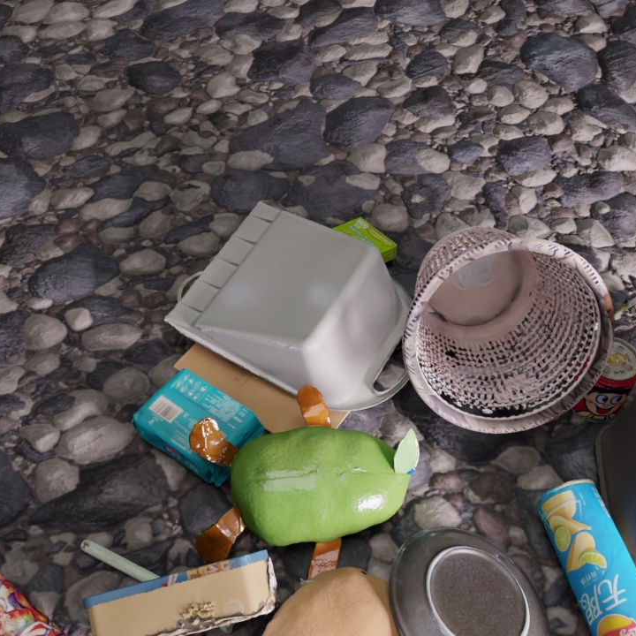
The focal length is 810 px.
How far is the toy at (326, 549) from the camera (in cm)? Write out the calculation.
Edges: (190, 448), (419, 448)
Actual size ≈ 24.5 cm
Apparent size = 419 − 190 = 229 px
Depth = focal length × actual size ÷ apparent size = 810 × 24.5 ÷ 229 = 86.7 cm
